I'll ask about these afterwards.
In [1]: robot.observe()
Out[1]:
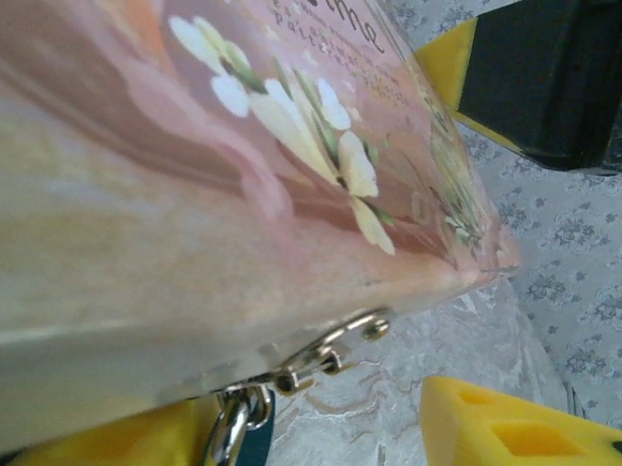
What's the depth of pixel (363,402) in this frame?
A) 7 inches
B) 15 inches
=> A)
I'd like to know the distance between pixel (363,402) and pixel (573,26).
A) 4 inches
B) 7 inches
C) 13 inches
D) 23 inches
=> B)
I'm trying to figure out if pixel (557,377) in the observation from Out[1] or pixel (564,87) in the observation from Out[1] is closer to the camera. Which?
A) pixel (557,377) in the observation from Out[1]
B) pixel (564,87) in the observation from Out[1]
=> B)
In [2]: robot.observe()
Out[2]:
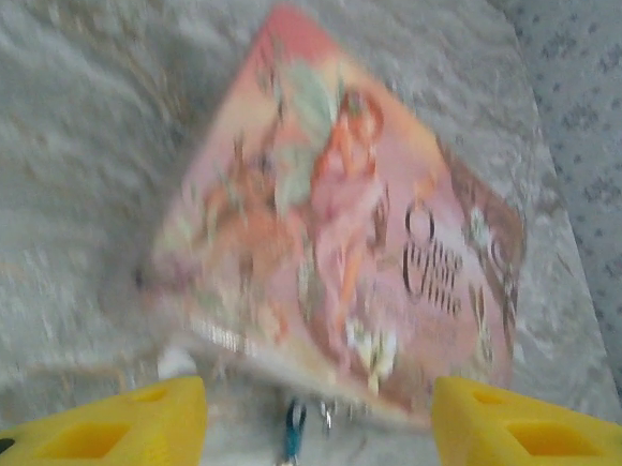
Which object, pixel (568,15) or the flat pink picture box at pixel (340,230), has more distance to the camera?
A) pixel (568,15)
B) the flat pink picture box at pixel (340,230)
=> A)
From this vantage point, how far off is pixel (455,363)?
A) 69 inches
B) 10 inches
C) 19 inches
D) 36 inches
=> B)
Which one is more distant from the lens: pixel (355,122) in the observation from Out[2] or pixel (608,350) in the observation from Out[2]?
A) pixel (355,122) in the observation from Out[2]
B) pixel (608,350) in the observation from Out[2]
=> B)
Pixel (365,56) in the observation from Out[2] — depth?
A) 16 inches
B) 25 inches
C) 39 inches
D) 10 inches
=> A)
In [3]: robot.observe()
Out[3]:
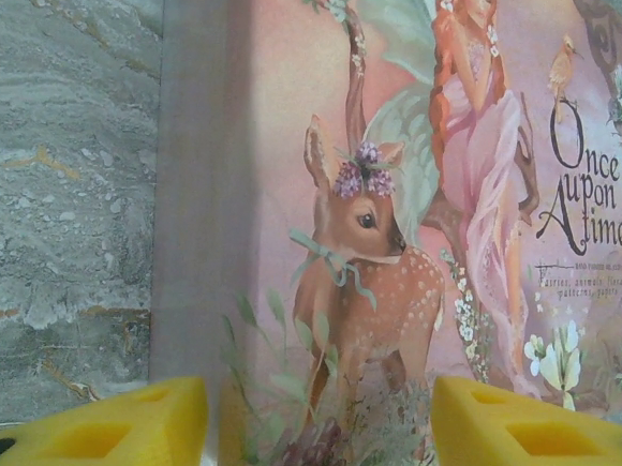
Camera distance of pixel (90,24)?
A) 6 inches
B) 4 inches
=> A)
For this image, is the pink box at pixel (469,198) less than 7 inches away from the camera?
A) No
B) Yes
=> B)
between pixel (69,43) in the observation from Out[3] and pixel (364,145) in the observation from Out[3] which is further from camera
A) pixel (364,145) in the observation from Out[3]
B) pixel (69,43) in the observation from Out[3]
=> B)
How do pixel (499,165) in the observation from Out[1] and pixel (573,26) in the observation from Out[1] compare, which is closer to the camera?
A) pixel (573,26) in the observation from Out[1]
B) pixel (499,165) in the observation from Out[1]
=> A)
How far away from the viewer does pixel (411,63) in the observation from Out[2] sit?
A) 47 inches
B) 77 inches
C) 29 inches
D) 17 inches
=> D)
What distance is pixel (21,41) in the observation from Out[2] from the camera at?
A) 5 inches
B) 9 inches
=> B)
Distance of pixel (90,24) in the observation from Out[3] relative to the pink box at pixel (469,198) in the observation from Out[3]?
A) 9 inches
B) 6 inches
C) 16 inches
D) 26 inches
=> B)
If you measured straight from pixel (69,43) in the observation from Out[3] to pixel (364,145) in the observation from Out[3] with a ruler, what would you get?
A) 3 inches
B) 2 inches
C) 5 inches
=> C)
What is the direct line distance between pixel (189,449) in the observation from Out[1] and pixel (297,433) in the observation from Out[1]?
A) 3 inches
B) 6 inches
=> A)
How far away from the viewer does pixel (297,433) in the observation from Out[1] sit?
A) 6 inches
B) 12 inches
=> A)
